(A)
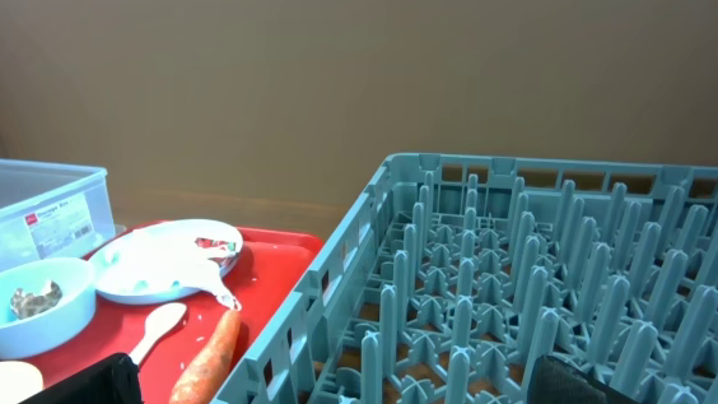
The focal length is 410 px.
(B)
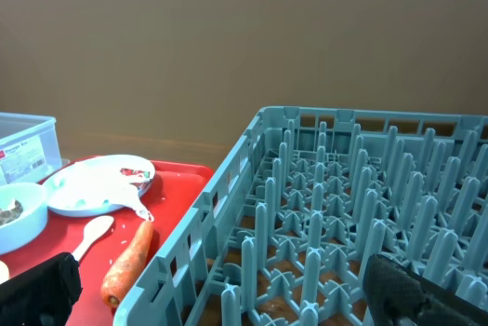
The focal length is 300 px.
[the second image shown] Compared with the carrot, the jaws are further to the right in the image.
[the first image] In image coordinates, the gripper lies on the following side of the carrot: right.
